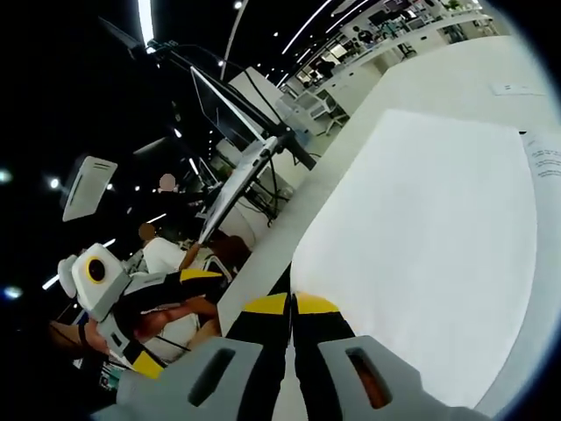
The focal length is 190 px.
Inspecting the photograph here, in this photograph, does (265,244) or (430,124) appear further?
(265,244)

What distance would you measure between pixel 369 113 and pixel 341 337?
524 millimetres

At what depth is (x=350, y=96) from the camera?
81.51 inches

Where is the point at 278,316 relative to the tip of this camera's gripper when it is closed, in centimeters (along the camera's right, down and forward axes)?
(-0.9, -1.2, -4.4)

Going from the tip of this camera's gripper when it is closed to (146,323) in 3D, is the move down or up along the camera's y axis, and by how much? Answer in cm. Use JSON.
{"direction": "down", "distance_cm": 6.8}

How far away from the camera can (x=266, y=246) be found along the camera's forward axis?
38.0 cm

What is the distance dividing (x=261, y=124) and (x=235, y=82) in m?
4.41

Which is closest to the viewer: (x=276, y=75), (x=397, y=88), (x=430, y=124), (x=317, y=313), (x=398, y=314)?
(x=317, y=313)

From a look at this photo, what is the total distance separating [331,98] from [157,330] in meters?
3.23

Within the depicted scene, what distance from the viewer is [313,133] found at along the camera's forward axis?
3.29 metres

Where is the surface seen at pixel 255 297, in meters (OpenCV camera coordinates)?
(-0.054, 0.141, 0.289)

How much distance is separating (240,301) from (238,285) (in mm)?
50

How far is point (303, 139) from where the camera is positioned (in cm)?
365.5

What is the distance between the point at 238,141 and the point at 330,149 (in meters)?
0.26

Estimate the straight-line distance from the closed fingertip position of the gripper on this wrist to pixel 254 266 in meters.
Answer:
0.26

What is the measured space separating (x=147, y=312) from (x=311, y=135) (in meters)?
3.96

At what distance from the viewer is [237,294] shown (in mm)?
349

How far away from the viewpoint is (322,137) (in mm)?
3285

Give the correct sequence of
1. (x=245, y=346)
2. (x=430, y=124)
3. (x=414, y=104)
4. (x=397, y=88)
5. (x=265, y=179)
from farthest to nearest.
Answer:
1. (x=265, y=179)
2. (x=397, y=88)
3. (x=414, y=104)
4. (x=430, y=124)
5. (x=245, y=346)

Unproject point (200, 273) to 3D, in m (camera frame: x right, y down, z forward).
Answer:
(-0.089, 0.060, 0.168)

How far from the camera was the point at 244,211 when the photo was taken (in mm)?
1671

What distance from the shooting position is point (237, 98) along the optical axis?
433mm

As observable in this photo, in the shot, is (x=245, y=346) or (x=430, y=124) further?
(x=430, y=124)

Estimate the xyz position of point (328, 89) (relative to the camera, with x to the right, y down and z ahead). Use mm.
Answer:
(596, -1833, 2241)

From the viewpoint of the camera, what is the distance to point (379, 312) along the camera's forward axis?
0.409 ft

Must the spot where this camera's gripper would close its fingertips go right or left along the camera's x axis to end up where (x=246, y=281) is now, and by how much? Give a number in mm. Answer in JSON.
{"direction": "left", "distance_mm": 86}

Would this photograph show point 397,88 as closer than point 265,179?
Yes
